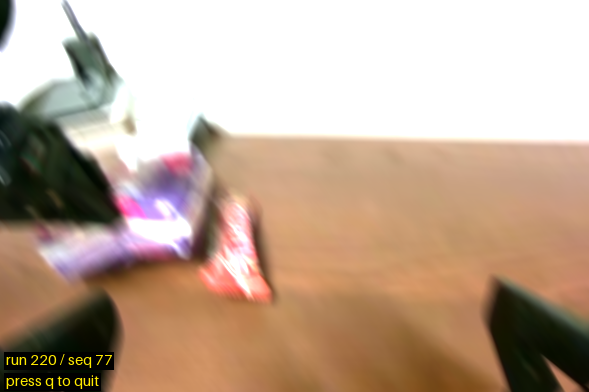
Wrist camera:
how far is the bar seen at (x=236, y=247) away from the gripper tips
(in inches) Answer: around 9.0 in
